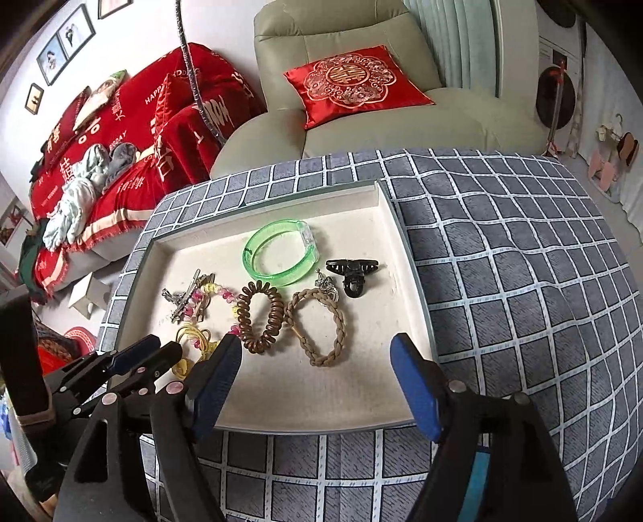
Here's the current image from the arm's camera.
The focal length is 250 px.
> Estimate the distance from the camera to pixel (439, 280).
19.0 cm.
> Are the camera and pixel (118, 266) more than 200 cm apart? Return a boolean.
False
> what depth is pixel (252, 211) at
25.4 cm.
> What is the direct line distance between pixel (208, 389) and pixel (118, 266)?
177.5 cm.
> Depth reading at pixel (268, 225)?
24.9 cm.
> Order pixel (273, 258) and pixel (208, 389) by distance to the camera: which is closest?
Pixel (208, 389).
